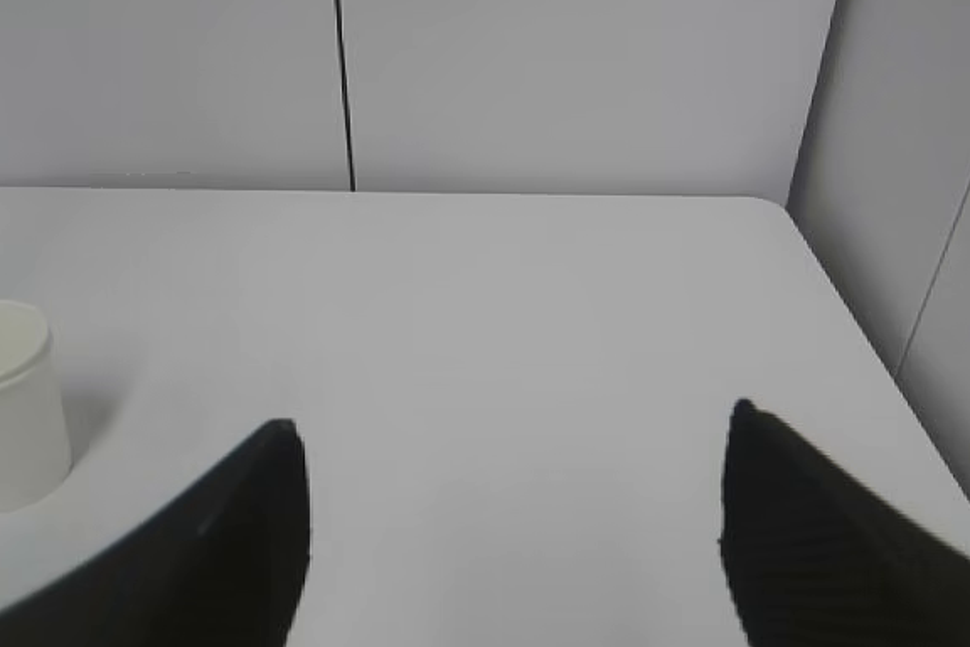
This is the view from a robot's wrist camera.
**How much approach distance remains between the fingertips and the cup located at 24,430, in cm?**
~22.9 cm

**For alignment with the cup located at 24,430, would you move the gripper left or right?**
left

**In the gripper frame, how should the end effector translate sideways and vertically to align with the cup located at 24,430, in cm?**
left by 22.2 cm and down by 14.2 cm

